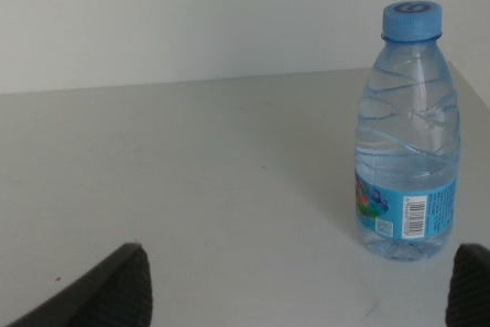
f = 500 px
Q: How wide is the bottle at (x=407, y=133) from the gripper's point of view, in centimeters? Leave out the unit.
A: 6.2
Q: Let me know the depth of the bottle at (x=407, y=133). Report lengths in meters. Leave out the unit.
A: 0.296
